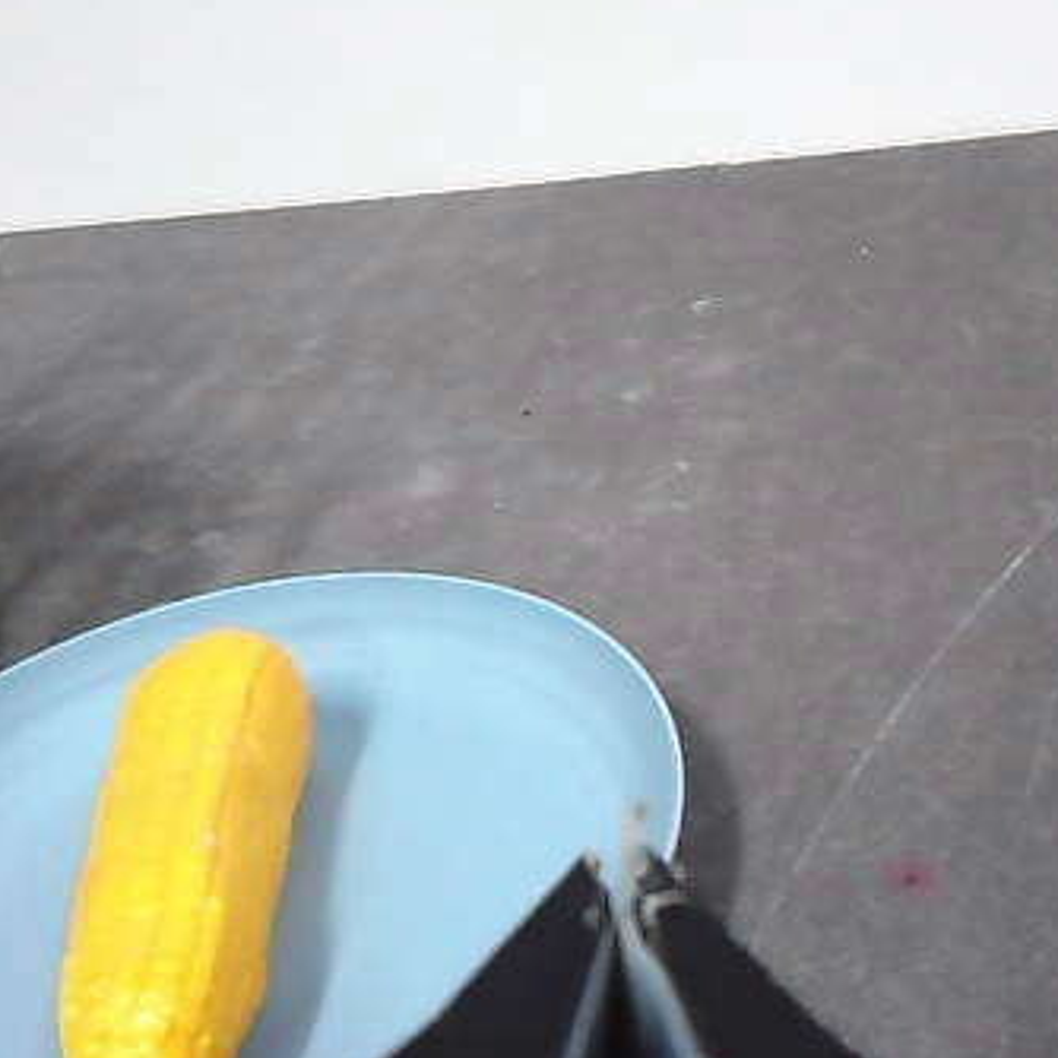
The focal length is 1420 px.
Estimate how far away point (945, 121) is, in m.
0.721
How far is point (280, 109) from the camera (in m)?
0.765
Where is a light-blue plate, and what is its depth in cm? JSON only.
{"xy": [492, 736], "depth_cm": 35.3}
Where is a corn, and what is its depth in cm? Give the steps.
Pixel: (185, 869)
Edge pixels: (84, 861), (277, 898)
Span in the image = √((277 - 84)² + (898 - 861)²) = 197 px
True span ≈ 3.8 cm
Depth = focal length · true span / span in the image = 1420 · 3.8 / 197 = 27.4 cm
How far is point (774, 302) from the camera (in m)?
0.581
